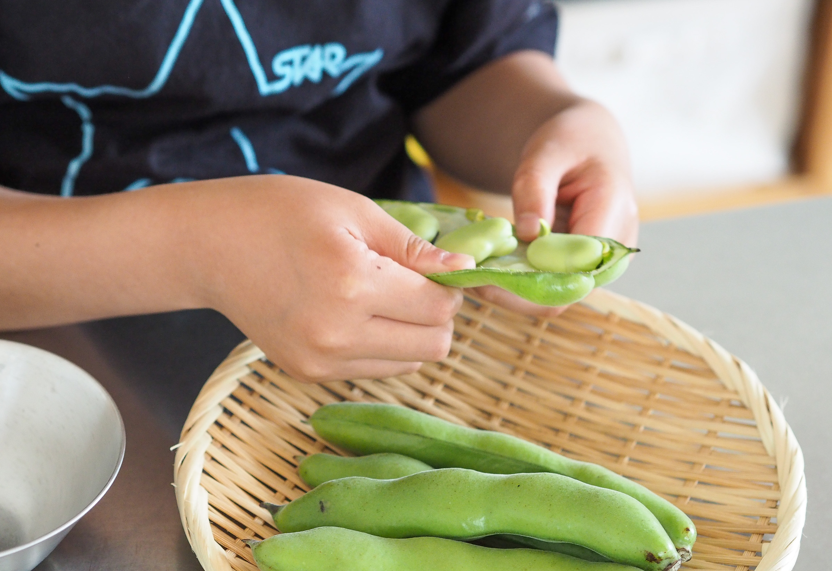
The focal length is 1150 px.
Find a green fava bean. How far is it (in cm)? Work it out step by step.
Pixel: (479, 453)
Opposite edges: (319, 409), (692, 523)
Span in pixels = √((692 − 319)² + (523 − 409)²) = 390 px
True span ≈ 16.4 cm
Depth = focal length × true span / span in pixels = 1150 × 16.4 / 390 = 48.4 cm
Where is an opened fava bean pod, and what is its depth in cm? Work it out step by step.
Pixel: (498, 257)
Opposite edges: (379, 205), (613, 280)
Span in pixels = √((613 − 379)² + (280 − 205)²) = 246 px
True span ≈ 10.5 cm
Depth = focal length × true span / span in pixels = 1150 × 10.5 / 246 = 49.1 cm
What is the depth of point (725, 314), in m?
0.617
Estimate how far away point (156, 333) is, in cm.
56.5
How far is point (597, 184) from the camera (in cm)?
55.0
